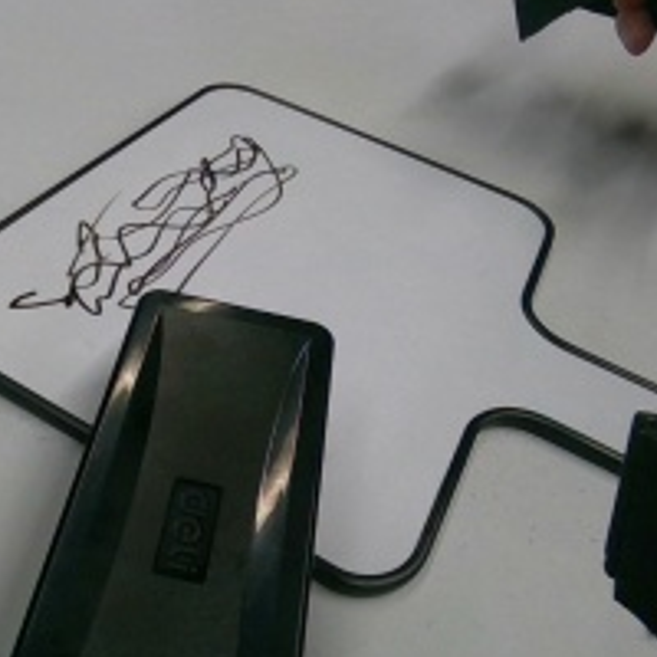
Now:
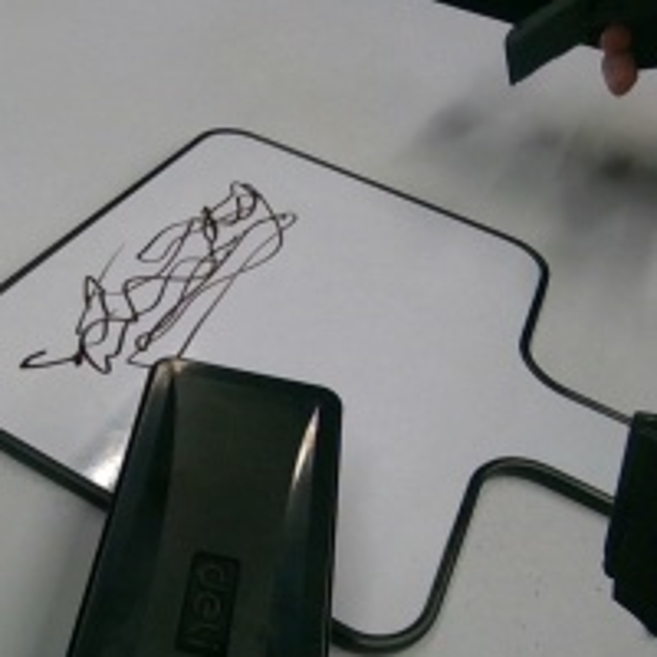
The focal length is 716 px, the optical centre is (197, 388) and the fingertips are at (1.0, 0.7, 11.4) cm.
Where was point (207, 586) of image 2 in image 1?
[187, 511]
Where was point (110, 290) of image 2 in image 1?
[103, 235]
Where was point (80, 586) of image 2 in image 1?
[57, 512]
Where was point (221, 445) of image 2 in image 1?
[207, 376]
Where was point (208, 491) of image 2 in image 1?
[192, 420]
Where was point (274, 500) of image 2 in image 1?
[259, 431]
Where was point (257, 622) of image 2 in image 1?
[238, 550]
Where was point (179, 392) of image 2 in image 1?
[165, 326]
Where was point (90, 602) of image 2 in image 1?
[66, 525]
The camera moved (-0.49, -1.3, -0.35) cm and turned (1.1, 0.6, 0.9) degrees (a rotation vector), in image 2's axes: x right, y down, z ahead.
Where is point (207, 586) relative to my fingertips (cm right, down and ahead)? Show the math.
Same point in image 1: (187, 511)
Lens distortion: small
Without the rotation = (187, 511) rotated by (-1.1, -0.6, -0.9) degrees = (182, 525)
Shift in y = 525 - 586 = -61 px
Pixels from centre = 525 - 388 = 137 px
Depth = (focal length * move down - pixels from centre * move ahead) / shift = (716 * (-1.3) - 137 * (-0.35)) / (-61) = (-930.8 - (-47.95)) / (-61) = -882.85 / (-61) = 14.5 cm
Right of the camera = (x - centre x) * depth / focal length = (207 - 197) * 14.5 / 716 = 0.2 cm
Down from the camera = (y - centre y) * depth / focal length = (586 - 388) * 14.5 / 716 = 4.0 cm
Offset = (right, down, depth) - fingertips = (0.2, 4.0, 14.5) - (1.0, 0.7, 11.4) = (-0.8, 3.3, 3.1) cm
If I closed now, would that point be between the fingertips? no
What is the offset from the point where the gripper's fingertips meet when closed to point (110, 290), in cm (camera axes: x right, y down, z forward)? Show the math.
Same point in image 1: (103, 235)
Lens distortion: small
Without the rotation = (103, 235) rotated by (-1.1, -0.6, -0.9) degrees = (93, 251)
Shift in y = 251 - 290 = -39 px
Pixels from centre = 251 - 388 = -137 px
Depth = (focal length * move down - pixels from centre * move ahead) / shift = (716 * (-1.3) - (-137) * (-0.35)) / (-39) = (-930.8 - 47.95) / (-39) = -978.75 / (-39) = 25.1 cm
Right of the camera = (x - centre x) * depth / focal length = (110 - 197) * 25.1 / 716 = -3.0 cm
Down from the camera = (y - centre y) * depth / focal length = (290 - 388) * 25.1 / 716 = -3.4 cm
Offset = (right, down, depth) - fingertips = (-3.0, -3.4, 25.1) - (1.0, 0.7, 11.4) = (-4.0, -4.1, 13.7) cm
If I closed now, would that point be between the fingertips? no
